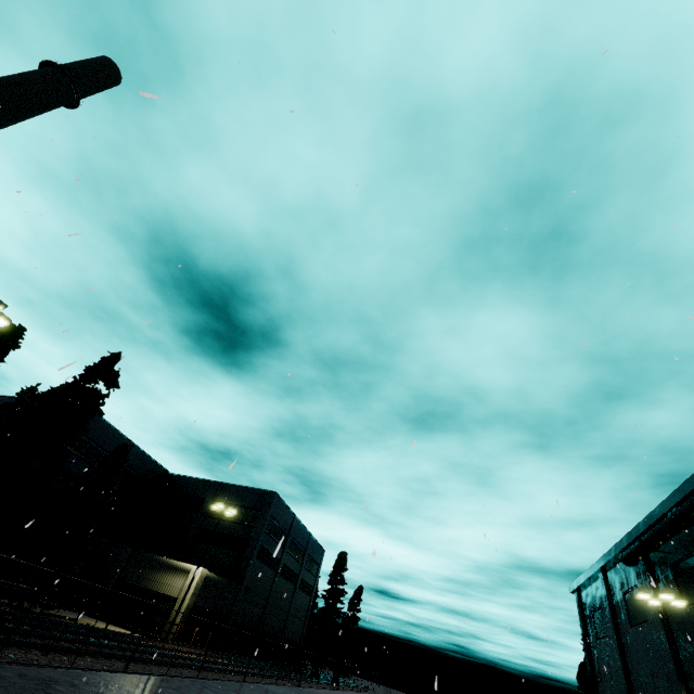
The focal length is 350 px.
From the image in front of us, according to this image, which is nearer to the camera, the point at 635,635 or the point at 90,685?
the point at 90,685

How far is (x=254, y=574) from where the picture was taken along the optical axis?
38.7 m

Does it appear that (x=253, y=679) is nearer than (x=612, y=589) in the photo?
Yes

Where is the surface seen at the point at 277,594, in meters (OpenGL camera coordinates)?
(-8.86, -31.37, -43.94)

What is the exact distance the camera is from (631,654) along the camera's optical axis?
1203 inches

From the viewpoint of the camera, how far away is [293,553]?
48406mm

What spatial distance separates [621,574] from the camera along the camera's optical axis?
3275cm

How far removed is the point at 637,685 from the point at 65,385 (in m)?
50.6

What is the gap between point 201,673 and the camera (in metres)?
17.3

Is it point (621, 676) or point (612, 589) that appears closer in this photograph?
point (621, 676)

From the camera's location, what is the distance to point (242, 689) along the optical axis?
55.2ft

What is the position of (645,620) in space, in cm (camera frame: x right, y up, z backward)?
(2473, -2266, -2872)

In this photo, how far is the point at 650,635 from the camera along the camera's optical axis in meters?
27.9

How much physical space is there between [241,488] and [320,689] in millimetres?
21153

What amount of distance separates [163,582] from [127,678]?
22.7 meters

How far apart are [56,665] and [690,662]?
35.9 meters

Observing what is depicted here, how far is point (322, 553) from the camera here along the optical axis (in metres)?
58.6

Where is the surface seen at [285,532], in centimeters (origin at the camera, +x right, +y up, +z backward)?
(-810, -2459, -4588)

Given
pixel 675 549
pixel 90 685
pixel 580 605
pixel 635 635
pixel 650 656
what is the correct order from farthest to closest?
1. pixel 580 605
2. pixel 635 635
3. pixel 650 656
4. pixel 675 549
5. pixel 90 685

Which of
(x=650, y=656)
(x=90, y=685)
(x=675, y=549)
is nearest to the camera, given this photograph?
(x=90, y=685)

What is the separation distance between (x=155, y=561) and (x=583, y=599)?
1905 inches

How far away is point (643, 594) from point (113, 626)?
128 feet

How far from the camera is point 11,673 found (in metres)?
8.38
